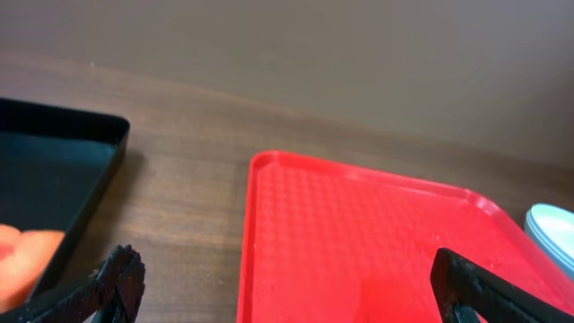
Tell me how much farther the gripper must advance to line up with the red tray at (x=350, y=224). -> 217 millimetres
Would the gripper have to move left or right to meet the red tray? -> right
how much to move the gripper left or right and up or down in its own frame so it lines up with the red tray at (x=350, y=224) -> right 77 millimetres and down 154 millimetres
